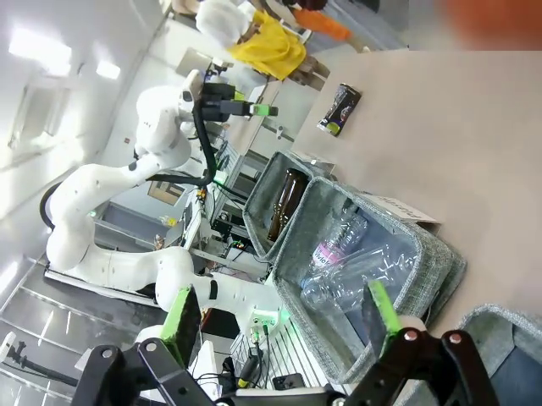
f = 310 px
What is the depth value of the surface at (299, 19)?
2.01 metres
Which is closer to where the photo was taken from, the surface at (255, 283) or the surface at (306, 15)?
the surface at (255, 283)
Between the surface at (140, 216) and the surface at (167, 194), which is nearer the lens?
the surface at (167, 194)
Looking at this photo, what's the depth of the surface at (229, 337)?
2.56 metres
How far from the camera would you say the surface at (45, 321) is?
2.57 metres
Distance of the surface at (167, 194) relative to the surface at (45, 321)?
2.04 metres
